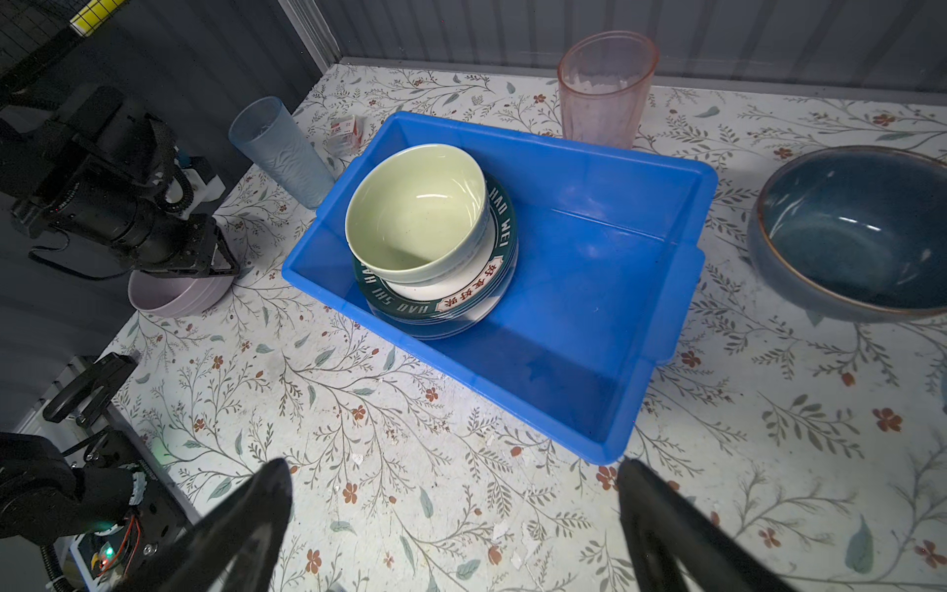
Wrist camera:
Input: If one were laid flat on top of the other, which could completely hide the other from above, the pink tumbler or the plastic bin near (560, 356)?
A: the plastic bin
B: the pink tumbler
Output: A
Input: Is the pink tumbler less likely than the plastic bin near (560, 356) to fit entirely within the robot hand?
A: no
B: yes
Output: A
